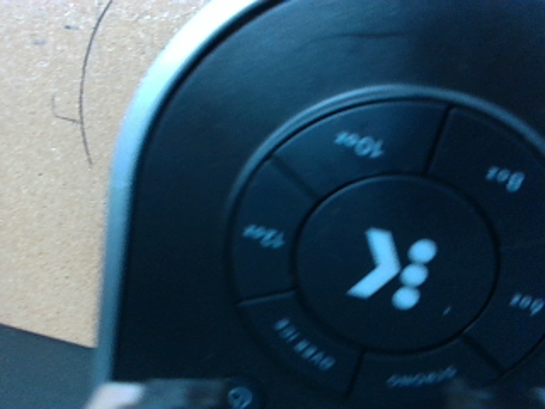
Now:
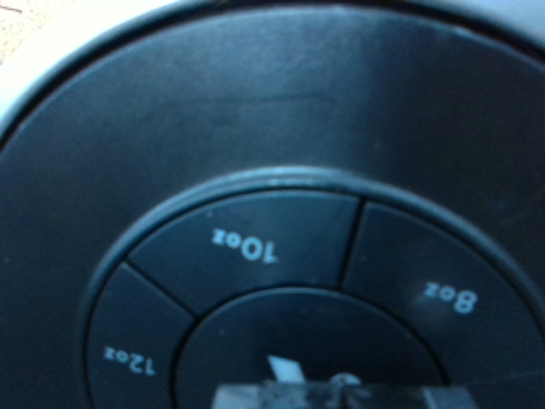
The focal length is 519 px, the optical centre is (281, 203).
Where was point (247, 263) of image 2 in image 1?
[362, 157]
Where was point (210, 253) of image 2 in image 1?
[333, 150]
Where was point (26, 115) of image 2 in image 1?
[209, 49]
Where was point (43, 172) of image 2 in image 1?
[217, 92]
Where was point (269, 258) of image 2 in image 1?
[377, 153]
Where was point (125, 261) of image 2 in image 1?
[269, 158]
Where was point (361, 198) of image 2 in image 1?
[448, 106]
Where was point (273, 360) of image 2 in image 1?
[374, 232]
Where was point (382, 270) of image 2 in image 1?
[461, 159]
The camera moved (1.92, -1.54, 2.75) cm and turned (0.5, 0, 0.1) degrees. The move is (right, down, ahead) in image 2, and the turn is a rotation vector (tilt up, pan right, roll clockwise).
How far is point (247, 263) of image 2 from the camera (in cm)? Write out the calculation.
Same point in image 1: (362, 157)
Lens distortion: small
Corrected for the turn = (362, 157) rotated by (-0.5, 0, -0.1) degrees = (362, 161)
Parallax in x = 362 − 247 = 115 px
Pixels from centre = 362 − 281 = 81 px
Depth = (focal length × move right − pixels from centre × move ahead) ÷ parallax = (519 × 1.92 − 81 × 2.75) ÷ 115 = (996.48 − 222.75) ÷ 115 = 773.73 ÷ 115 = 6.7 cm
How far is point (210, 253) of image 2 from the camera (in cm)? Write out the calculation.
Same point in image 1: (333, 150)
Lens distortion: small
Corrected for the turn = (333, 150) rotated by (-0.5, 0, -0.1) degrees = (333, 154)
Parallax in x = 333 − 210 = 123 px
Pixels from centre = 333 − 281 = 52 px
Depth = (focal length × move right − pixels from centre × move ahead) ÷ parallax = (519 × 1.92 − 52 × 2.75) ÷ 123 = (996.48 − 143) ÷ 123 = 853.48 ÷ 123 = 6.9 cm
